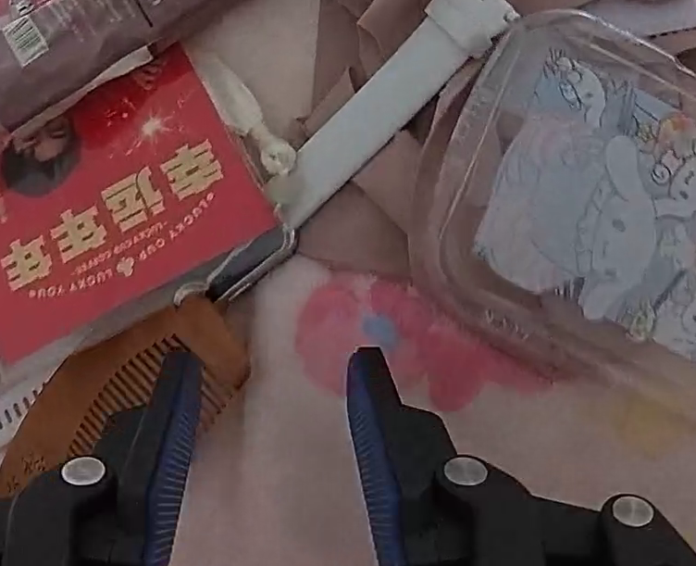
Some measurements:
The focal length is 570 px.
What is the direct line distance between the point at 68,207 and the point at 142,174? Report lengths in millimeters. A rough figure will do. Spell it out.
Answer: Twenty-four millimetres.
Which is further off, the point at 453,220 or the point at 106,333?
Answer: The point at 106,333.
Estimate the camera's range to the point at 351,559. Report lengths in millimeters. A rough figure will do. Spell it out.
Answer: One hundred thirty-eight millimetres.
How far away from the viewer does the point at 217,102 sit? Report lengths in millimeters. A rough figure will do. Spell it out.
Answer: One hundred fifty-two millimetres.
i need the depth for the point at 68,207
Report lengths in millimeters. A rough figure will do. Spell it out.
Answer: One hundred forty-five millimetres.
